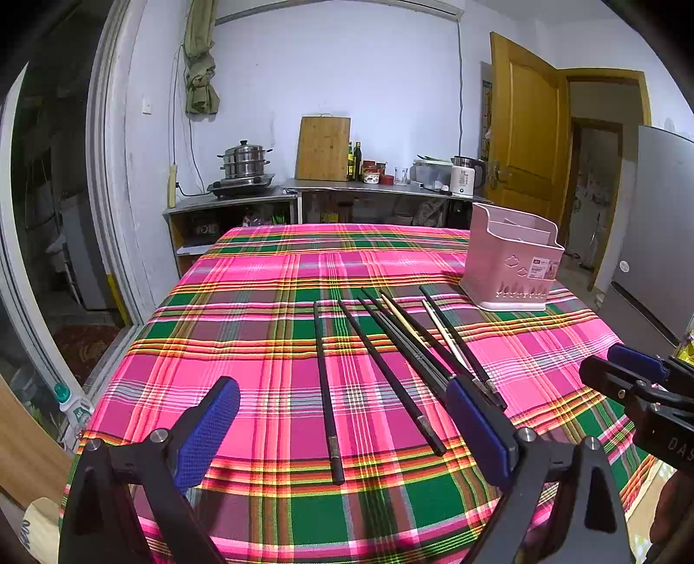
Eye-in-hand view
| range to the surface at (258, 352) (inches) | 11 |
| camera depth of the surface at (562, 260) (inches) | 103 |
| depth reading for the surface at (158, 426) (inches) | 7 |
